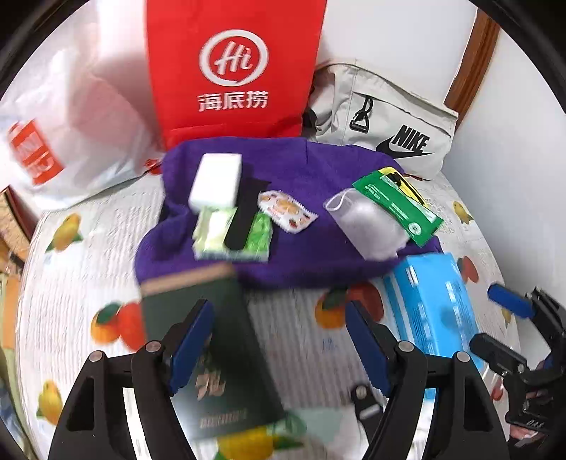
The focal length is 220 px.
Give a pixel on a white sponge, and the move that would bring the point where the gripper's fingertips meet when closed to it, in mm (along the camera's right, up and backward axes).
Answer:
[215, 178], offset (-73, 111, -103)

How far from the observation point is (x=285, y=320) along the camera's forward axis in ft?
0.660

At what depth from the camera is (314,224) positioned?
10.23 inches

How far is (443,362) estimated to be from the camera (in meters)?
0.060

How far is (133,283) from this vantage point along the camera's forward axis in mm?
192

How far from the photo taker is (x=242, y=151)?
0.284 m

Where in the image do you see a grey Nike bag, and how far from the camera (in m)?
[385, 124], 0.289 m

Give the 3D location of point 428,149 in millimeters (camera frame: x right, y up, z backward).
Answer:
(292, 189, -322)

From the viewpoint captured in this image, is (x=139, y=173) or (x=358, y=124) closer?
(x=139, y=173)

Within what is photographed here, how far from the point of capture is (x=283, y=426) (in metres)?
0.145

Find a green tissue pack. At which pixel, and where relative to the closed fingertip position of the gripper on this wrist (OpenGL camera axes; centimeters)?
(258,237), offset (-2.1, 4.2, -8.2)

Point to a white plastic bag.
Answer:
[70,116]

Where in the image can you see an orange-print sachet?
(284,210)

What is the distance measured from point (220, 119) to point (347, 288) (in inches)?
11.14

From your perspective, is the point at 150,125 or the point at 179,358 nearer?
the point at 179,358

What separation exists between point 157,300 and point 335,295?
17.1 centimetres

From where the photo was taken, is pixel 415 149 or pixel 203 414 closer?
pixel 203 414

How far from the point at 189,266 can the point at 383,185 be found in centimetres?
25.7

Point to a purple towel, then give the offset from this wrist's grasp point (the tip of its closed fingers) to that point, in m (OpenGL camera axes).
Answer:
(311,177), offset (0.046, 0.133, -0.170)

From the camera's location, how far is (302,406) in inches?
6.24

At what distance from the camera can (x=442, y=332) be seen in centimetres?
15.2

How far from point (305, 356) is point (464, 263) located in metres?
0.323

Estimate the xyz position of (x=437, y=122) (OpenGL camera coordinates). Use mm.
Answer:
(317, 247, -298)
